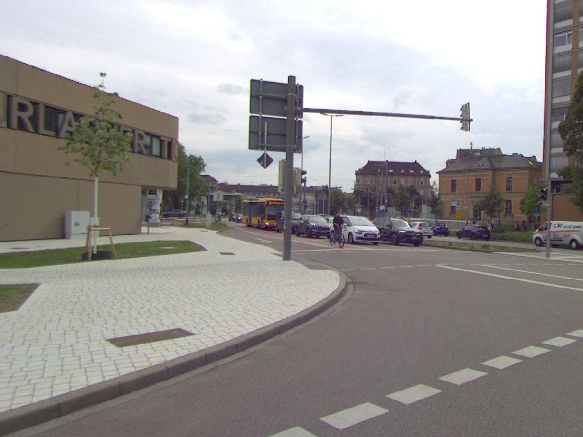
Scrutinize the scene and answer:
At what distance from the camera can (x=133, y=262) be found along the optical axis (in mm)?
14397

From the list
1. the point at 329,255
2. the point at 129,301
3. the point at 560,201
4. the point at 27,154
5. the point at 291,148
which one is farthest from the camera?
the point at 560,201

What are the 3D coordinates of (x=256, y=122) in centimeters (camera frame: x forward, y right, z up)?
(1656, -117, 319)

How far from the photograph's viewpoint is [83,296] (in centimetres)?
893

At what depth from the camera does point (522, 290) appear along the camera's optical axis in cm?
950

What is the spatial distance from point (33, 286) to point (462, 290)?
346 inches

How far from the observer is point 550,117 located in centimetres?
6592

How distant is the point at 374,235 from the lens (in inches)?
1054

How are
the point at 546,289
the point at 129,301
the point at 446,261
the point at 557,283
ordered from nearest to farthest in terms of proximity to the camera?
1. the point at 129,301
2. the point at 546,289
3. the point at 557,283
4. the point at 446,261

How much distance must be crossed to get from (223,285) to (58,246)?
42.3 feet

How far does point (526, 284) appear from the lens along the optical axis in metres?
10.3

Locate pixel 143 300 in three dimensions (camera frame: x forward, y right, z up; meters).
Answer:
(8.50, -2.51, -1.35)

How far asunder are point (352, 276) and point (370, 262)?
358cm

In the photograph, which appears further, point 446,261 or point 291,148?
point 291,148

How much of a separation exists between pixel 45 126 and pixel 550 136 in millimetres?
65255

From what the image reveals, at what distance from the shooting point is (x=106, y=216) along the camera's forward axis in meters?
26.9

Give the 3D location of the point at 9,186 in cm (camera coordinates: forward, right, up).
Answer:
(2157, -1177, 131)

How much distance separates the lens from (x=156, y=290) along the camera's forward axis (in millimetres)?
9600

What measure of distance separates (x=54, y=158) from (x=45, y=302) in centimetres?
1721

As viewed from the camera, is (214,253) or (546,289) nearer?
(546,289)

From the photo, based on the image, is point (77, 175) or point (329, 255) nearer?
point (329, 255)

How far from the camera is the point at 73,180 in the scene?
24771 mm

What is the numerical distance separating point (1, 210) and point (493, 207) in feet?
129
